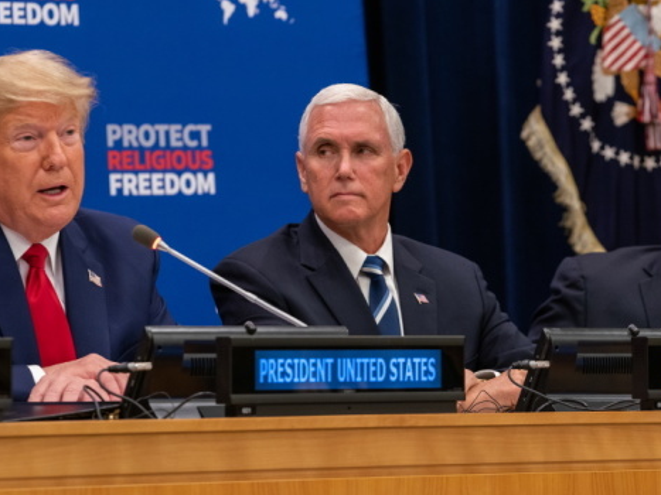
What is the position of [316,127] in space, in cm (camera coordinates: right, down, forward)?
(-4, -32, 739)

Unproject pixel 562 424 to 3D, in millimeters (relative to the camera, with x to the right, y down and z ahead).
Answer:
(348, 266, 4151)

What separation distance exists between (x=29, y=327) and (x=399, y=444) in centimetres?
236

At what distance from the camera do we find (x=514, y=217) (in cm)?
967

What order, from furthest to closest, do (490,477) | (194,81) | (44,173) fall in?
1. (194,81)
2. (44,173)
3. (490,477)

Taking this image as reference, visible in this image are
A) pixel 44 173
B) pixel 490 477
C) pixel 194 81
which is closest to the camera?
pixel 490 477

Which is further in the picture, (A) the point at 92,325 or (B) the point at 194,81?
(B) the point at 194,81

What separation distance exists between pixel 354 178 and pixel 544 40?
2546 mm

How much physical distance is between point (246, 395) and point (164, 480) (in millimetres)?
314

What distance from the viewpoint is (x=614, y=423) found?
13.9 ft

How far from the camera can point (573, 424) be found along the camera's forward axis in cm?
417

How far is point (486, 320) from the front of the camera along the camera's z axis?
7.41 m

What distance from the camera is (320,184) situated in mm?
7296

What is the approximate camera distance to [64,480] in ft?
11.9

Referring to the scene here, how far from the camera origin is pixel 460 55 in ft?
31.6

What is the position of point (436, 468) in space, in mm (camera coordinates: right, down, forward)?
(154, 322, 4021)

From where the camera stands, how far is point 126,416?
4400 millimetres

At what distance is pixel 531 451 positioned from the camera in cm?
412

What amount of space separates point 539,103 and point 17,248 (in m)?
3.54

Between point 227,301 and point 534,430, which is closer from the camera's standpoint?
point 534,430

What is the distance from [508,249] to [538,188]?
0.29 m

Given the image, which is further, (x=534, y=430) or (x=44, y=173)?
(x=44, y=173)

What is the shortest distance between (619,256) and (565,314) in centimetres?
31
